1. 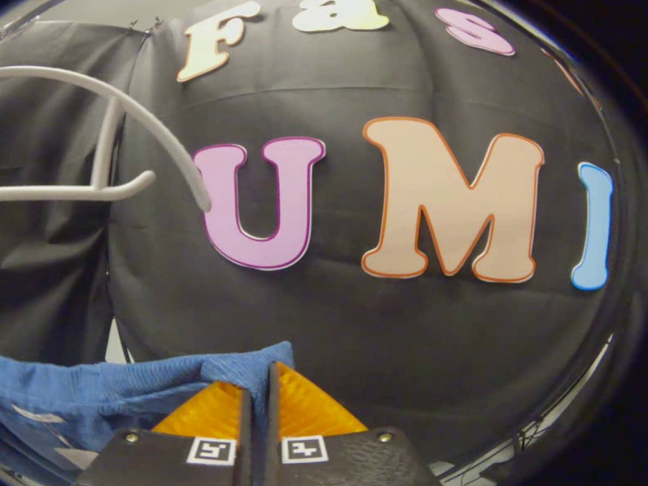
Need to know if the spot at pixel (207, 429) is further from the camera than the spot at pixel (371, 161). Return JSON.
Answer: {"value": false}
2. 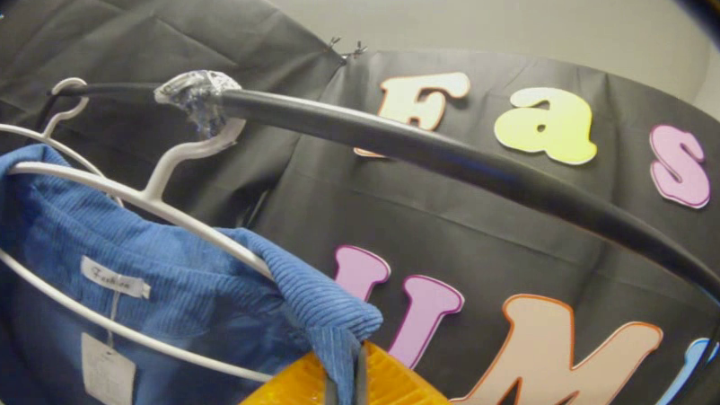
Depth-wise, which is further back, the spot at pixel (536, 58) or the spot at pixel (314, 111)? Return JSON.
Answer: {"value": "spot at pixel (536, 58)"}
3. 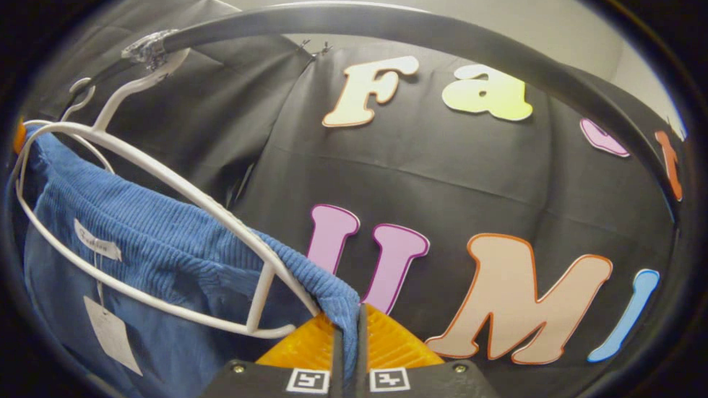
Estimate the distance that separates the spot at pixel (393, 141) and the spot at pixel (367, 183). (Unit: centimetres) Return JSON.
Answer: {"value_cm": 13.1}
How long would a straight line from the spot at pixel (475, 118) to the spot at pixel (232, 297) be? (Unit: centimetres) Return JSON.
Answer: {"value_cm": 56.1}
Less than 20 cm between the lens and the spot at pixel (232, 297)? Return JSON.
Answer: {"value": true}
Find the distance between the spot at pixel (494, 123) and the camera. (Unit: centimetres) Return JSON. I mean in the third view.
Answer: {"value_cm": 41.8}
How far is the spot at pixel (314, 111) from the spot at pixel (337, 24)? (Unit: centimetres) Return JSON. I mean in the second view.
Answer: {"value_cm": 136.1}
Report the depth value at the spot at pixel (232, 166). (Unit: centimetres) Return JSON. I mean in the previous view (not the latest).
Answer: {"value_cm": 71.5}
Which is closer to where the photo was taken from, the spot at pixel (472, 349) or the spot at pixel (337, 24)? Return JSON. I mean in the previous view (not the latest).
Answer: {"value": "spot at pixel (472, 349)"}
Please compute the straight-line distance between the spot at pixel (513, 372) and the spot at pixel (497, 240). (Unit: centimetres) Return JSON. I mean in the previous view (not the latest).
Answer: {"value_cm": 26.5}
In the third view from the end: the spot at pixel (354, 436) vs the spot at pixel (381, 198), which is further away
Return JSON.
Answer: {"value": "spot at pixel (381, 198)"}
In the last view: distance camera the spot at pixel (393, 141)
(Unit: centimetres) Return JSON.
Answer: {"value_cm": 51.0}
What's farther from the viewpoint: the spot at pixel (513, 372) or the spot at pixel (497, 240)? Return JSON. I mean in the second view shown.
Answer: {"value": "spot at pixel (497, 240)"}
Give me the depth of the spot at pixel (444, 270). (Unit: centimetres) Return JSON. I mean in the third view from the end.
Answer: {"value_cm": 41.6}
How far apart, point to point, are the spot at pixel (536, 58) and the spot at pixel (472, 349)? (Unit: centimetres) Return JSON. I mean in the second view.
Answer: {"value_cm": 85.7}
